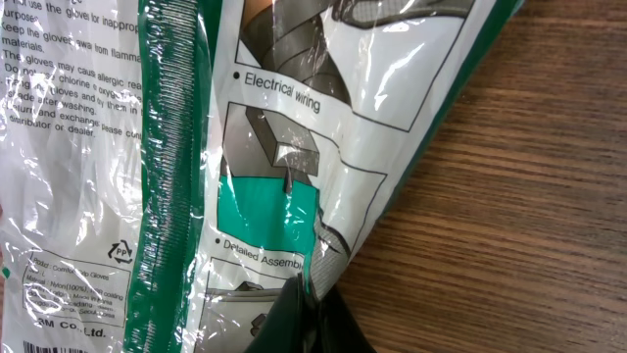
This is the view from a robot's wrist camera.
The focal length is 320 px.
<question>What's the range from the camera to the spot at (367, 157)? (in centimeters)</question>
<answer>7.0</answer>
<question>What's the range from the camera to the spot at (300, 79)? (in centimeters)</question>
<answer>7.2</answer>
<question>What's the range from the camera to the spot at (316, 149)? (in centimeters)</question>
<answer>7.6</answer>
<question>What's the range from the camera to the spot at (150, 261)? (in centimeters)</question>
<answer>9.6</answer>
<question>What's the range from the camera to the spot at (347, 161)? (in centimeters)</question>
<answer>7.1</answer>
